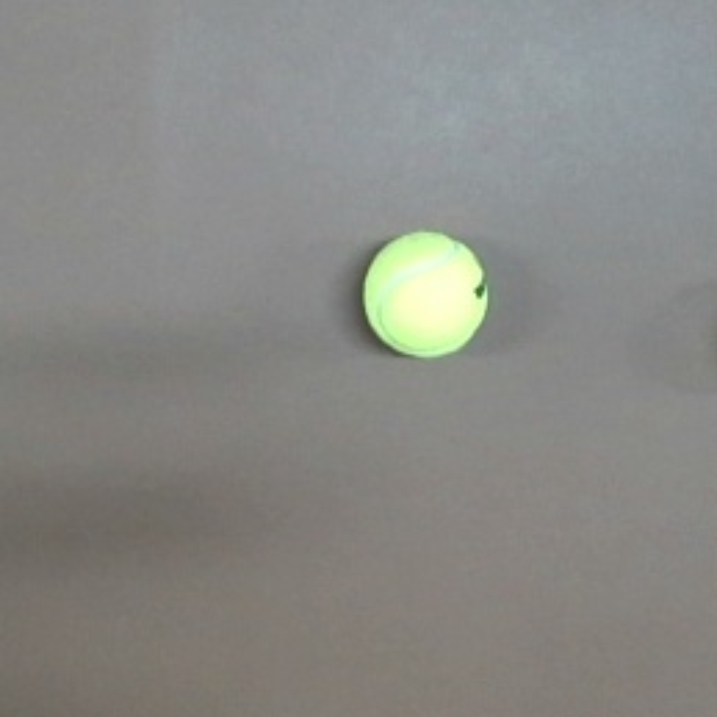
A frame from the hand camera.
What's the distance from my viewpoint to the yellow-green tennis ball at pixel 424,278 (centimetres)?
55.6
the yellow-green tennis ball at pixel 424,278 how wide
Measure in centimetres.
6.6
